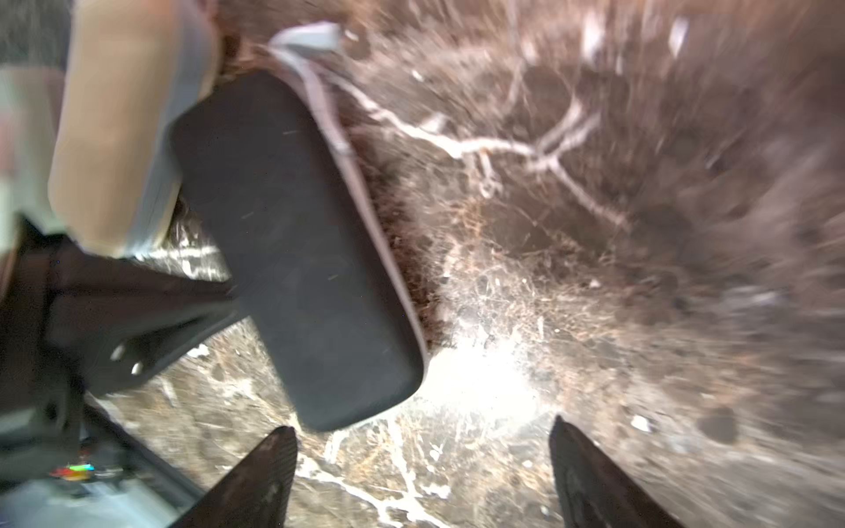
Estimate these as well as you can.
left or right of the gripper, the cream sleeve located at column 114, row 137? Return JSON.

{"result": "left"}

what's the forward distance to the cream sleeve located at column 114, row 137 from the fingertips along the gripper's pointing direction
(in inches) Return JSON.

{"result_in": 5.5}

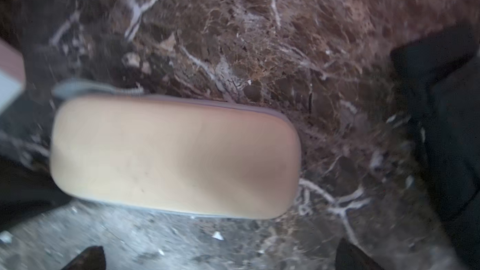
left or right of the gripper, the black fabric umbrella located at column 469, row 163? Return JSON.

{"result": "right"}

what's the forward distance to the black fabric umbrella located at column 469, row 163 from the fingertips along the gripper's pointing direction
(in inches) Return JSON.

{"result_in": 2.6}

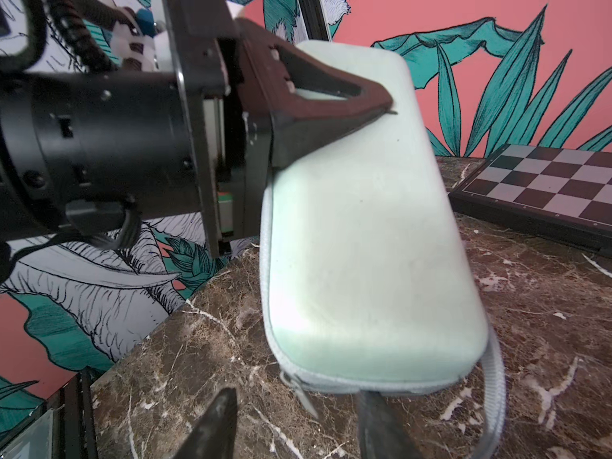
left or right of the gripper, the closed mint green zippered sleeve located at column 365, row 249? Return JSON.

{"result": "right"}

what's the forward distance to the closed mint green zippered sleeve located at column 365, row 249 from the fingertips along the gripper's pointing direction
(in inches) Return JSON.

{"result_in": 1.0}

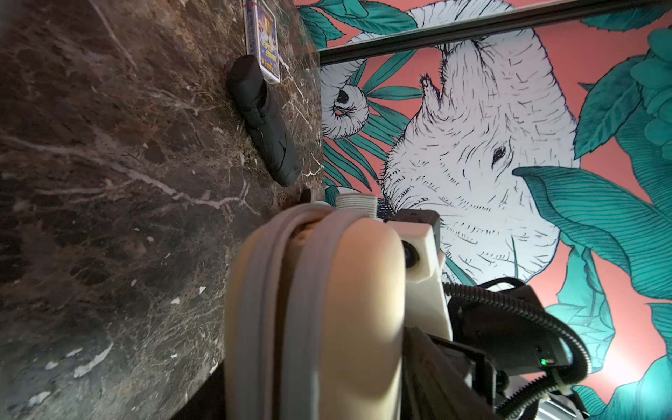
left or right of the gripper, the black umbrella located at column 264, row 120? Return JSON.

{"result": "left"}

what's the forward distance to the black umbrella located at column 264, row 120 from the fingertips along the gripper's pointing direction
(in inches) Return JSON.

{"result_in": 9.1}

